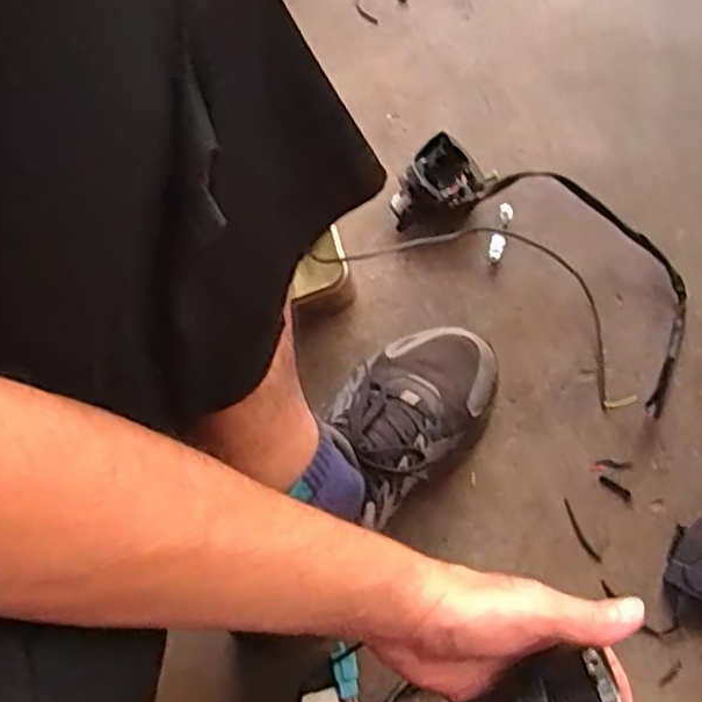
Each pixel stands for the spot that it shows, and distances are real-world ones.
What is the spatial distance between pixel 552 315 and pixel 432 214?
0.441 ft

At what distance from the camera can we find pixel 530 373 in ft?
1.923

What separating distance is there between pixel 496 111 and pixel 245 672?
513 millimetres

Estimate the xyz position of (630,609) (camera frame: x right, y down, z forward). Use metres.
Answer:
(0.144, 0.134, 0.351)

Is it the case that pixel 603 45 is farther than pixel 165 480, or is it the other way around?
pixel 603 45

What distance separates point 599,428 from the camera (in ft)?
1.864

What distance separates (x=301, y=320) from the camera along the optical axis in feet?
2.067

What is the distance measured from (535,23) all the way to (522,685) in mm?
560

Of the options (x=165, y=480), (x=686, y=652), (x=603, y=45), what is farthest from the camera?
(x=603, y=45)

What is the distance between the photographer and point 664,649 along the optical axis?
0.533m

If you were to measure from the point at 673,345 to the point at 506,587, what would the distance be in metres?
0.322

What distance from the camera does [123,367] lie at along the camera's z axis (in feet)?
0.998

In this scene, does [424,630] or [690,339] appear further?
[690,339]

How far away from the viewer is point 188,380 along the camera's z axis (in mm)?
327

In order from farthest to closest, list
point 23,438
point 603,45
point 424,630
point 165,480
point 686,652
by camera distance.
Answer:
point 603,45, point 686,652, point 424,630, point 165,480, point 23,438

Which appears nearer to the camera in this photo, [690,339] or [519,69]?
[690,339]

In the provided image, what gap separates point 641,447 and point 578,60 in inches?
13.98

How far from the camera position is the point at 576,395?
0.576 m

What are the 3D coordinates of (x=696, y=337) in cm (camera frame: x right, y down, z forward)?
(29.4, -1.2, 56.9)

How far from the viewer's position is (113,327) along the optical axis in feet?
0.975

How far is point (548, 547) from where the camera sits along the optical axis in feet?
1.854

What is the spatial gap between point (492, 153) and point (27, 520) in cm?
49.8

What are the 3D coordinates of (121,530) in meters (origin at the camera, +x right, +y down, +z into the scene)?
(-0.081, 0.065, 0.275)
